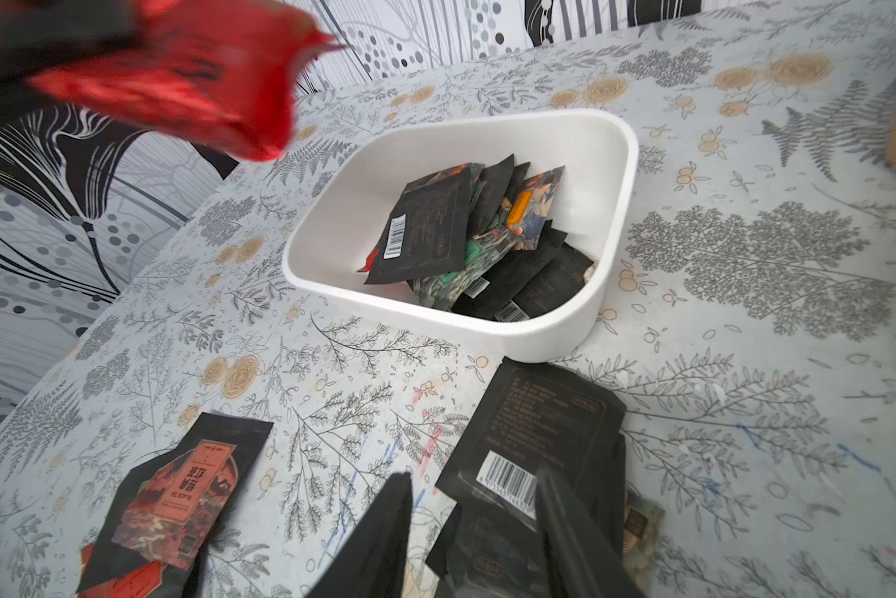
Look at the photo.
Query: Relative to where the hand is now, is the red-labelled bag at pixel column 204, row 81 left or right?
Result: The answer is left.
Query: Tell me how much farther the gripper must advance to line up with the red-labelled bag at pixel column 204, row 81. Roughly is fine.
Result: The red-labelled bag at pixel column 204, row 81 is 6 cm ahead.
Query: In the image from the wrist camera, what shift lines the gripper up on the black barcode packet at pixel column 419, row 245? Roughly is fine.
Result: 4 cm left and 1 cm up to line up with the black barcode packet at pixel column 419, row 245.
Query: The black barcode packet at pixel column 419, row 245 — how far ahead of the fingertips along the approach axis? Roughly is fine.
Result: 18 cm in the pointing direction.
